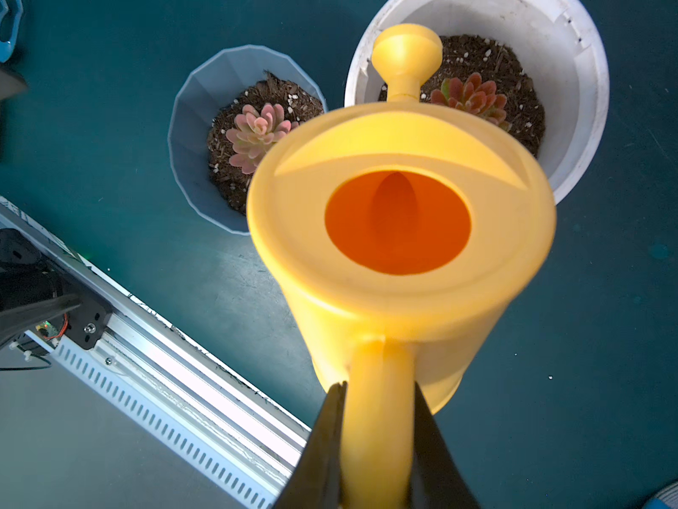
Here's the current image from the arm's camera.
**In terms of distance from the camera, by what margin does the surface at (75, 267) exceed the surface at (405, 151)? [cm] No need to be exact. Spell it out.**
thirty-four centimetres

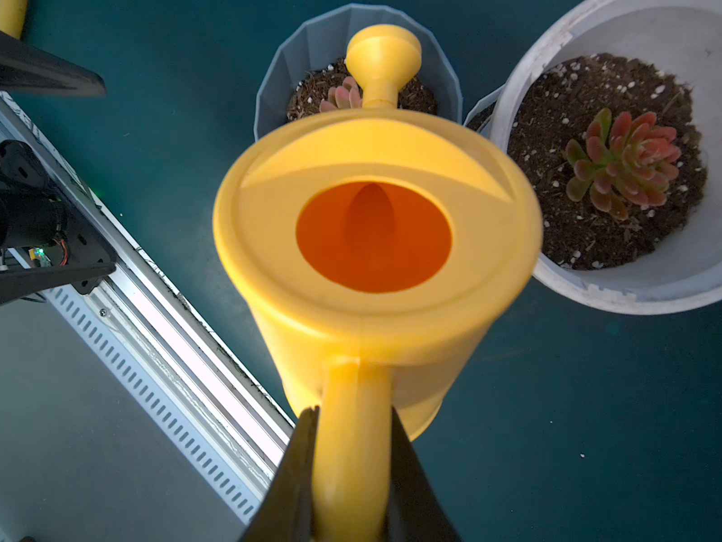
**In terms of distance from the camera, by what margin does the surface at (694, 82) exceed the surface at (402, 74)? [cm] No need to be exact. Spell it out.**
seven centimetres

